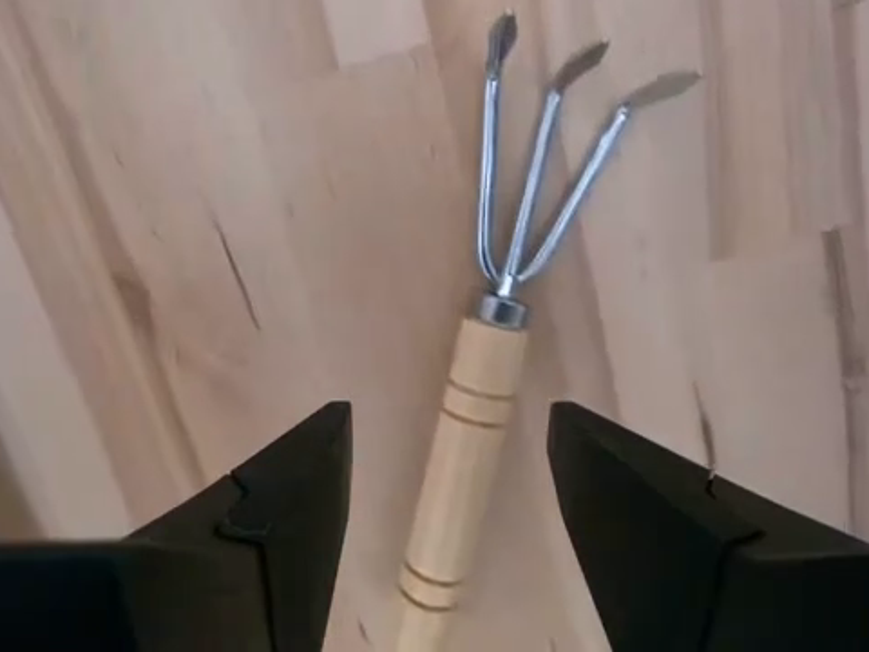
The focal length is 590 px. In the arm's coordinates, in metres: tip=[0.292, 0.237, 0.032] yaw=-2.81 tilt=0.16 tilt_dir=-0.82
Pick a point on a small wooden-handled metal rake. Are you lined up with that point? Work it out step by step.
Small wooden-handled metal rake: pixel (491, 337)
Spot straight below the gripper: (452, 381)
Gap right in the image ≈ 0.009 m
Gap up in the image ≈ 0.012 m
Image right, in the arm's axes = (cos(yaw), sin(yaw)) = (cos(-2.81), sin(-2.81)) = (-0.946, -0.326)
Image up, in the arm's axes = (-sin(yaw), cos(yaw)) = (0.326, -0.946)
Move = gap right * image right + gap up * image up = 0.009 * (-0.946, -0.326) + 0.012 * (0.326, -0.946) = (-0.005, -0.014) m
New position = tip + move = (0.292, 0.237) + (-0.005, -0.014) = (0.287, 0.223) m
Distance to move = sqrt((-0.005)^2 + (-0.014)^2) = 0.015 m
Lined up (within 0.02 m)? 0.015 < 0.02, so yes
